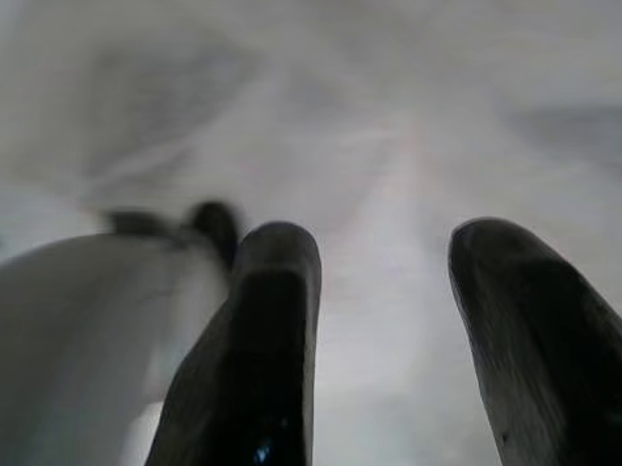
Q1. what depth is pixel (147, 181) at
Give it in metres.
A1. about 0.61 metres

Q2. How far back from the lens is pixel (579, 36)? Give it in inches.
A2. about 28 inches

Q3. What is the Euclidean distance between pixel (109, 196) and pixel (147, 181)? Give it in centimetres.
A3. about 5 centimetres

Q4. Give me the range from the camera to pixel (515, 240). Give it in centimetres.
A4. about 9 centimetres

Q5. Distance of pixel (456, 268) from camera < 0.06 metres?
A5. no

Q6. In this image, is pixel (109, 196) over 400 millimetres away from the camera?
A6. yes

